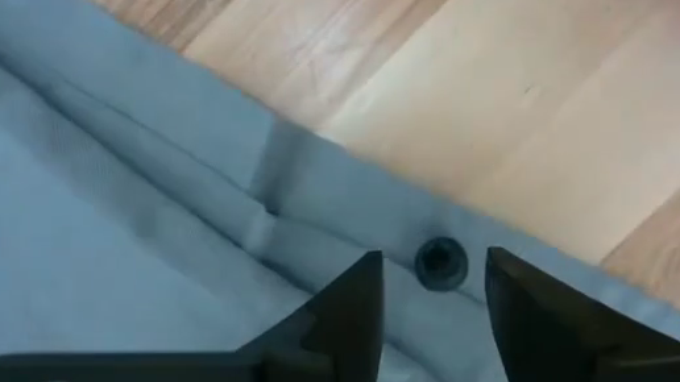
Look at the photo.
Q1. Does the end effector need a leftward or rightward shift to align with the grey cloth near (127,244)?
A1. Left

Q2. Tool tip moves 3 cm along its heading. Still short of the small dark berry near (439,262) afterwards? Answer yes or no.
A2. No

